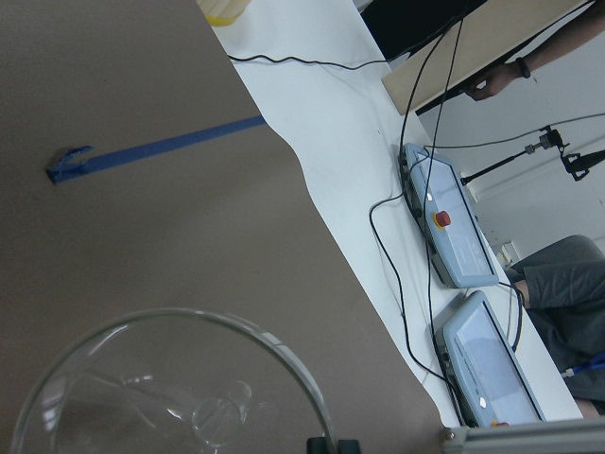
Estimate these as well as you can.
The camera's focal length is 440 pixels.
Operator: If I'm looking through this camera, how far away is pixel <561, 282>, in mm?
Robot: It's roughly 1301 millimetres from the lens.
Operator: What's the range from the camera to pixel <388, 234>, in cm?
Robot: It's about 72.2 centimetres away.
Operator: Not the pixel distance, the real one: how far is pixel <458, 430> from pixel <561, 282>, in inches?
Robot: Somewhere around 42.0 inches.
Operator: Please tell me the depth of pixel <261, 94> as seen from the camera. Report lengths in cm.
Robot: I'd estimate 62.0 centimetres.
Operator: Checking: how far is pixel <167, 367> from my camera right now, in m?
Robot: The camera is 0.258 metres from pixel <167, 367>.
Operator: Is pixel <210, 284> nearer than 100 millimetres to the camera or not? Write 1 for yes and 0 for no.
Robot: 0
